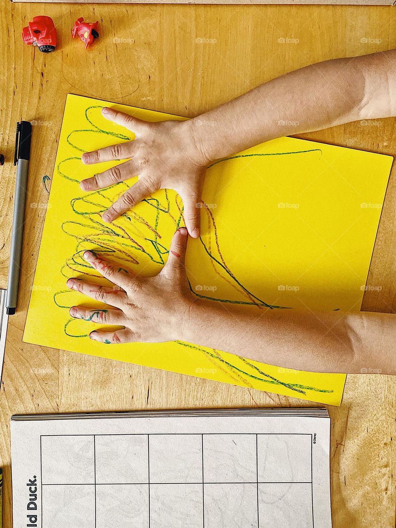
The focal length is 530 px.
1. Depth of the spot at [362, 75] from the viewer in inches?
Roughly 16 inches.
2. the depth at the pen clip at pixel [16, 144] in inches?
Roughly 18 inches.
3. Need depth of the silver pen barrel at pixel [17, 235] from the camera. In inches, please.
Roughly 18 inches.
